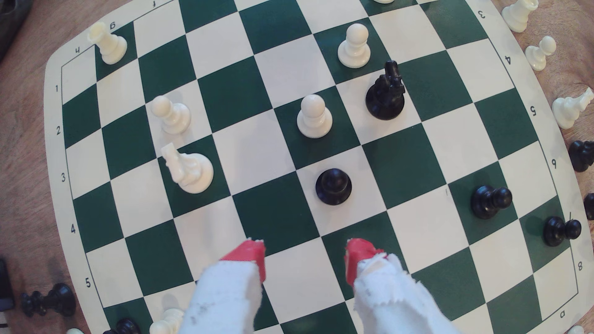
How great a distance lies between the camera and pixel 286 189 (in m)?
0.202

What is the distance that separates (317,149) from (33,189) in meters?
0.217

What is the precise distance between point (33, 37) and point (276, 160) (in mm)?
277

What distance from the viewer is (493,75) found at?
0.207 m

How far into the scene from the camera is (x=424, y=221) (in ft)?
0.642

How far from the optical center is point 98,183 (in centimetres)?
20.8

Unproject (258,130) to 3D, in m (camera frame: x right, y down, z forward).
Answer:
(-0.029, -0.024, 0.207)

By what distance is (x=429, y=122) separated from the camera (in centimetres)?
20.4

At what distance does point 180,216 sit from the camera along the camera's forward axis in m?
0.202

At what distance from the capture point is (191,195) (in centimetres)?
20.4

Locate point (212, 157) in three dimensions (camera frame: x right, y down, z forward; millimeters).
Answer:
(-55, -10, 206)

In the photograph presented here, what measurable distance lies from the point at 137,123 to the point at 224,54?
69 millimetres

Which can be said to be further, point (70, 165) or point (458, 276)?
point (70, 165)

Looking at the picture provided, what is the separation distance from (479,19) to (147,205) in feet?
0.795

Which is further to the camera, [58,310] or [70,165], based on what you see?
[70,165]

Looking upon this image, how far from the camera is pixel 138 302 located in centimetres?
19.5

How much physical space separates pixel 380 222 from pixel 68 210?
0.201m

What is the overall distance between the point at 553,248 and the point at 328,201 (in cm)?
14.7

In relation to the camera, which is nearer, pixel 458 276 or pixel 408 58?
pixel 458 276

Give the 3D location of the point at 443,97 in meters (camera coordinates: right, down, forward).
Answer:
(0.076, -0.045, 0.206)

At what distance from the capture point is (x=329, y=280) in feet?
0.634
